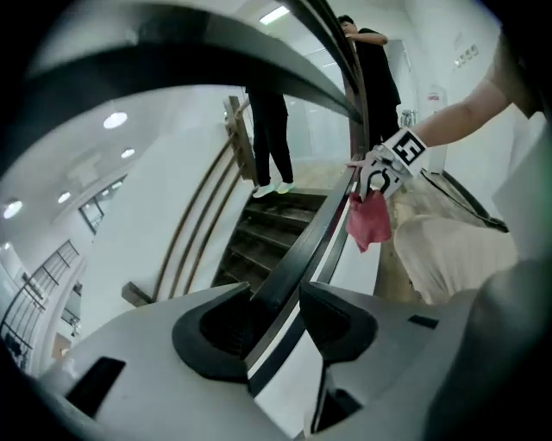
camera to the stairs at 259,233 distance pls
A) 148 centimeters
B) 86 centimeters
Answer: A
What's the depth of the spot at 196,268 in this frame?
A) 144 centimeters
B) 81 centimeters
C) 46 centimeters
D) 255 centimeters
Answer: A
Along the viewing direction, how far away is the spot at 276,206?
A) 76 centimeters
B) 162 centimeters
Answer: B
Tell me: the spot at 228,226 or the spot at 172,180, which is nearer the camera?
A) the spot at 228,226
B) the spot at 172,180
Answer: B
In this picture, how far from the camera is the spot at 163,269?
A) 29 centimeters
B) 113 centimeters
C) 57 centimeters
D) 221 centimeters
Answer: B
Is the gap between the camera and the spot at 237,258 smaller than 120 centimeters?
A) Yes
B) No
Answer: B
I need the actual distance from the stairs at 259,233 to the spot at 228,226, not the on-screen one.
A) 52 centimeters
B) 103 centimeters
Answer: A
